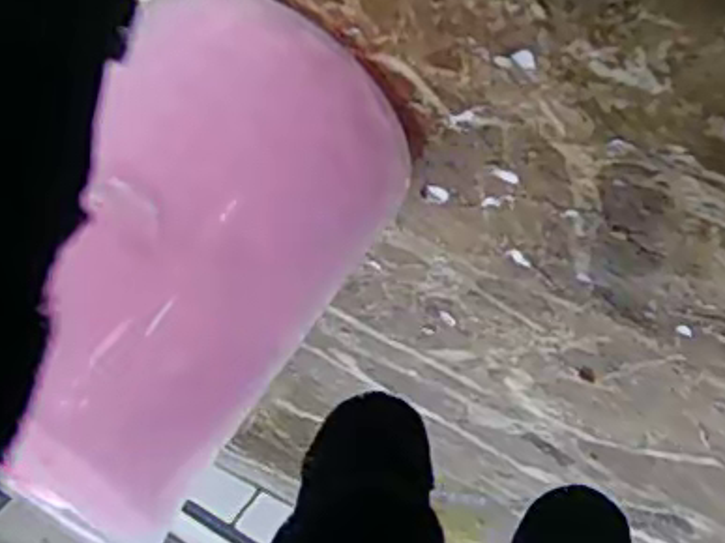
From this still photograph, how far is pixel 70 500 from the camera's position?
0.157 m

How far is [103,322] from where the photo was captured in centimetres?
15.3

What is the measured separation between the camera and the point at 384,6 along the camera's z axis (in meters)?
0.157

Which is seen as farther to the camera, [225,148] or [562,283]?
[562,283]

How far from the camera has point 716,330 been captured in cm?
18.0

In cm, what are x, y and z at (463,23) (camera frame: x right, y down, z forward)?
(1.5, -3.7, 14.9)

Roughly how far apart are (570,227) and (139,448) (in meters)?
0.079

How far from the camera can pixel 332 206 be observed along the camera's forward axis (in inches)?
6.73

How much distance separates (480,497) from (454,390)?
0.299 ft

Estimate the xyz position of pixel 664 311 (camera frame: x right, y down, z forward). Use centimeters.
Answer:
(5.6, 0.8, 18.5)

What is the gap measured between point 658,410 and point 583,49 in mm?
110

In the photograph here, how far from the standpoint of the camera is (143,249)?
0.154 meters

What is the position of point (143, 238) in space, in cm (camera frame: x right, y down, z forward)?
(-3.1, -0.5, 15.4)

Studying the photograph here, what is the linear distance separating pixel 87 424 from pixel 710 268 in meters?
0.098

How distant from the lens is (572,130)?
156mm

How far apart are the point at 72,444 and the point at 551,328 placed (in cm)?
10.5

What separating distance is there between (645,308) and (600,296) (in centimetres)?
1.0

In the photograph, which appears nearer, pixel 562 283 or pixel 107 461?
pixel 107 461

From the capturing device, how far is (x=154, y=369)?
0.512ft

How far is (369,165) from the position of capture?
17.6 cm
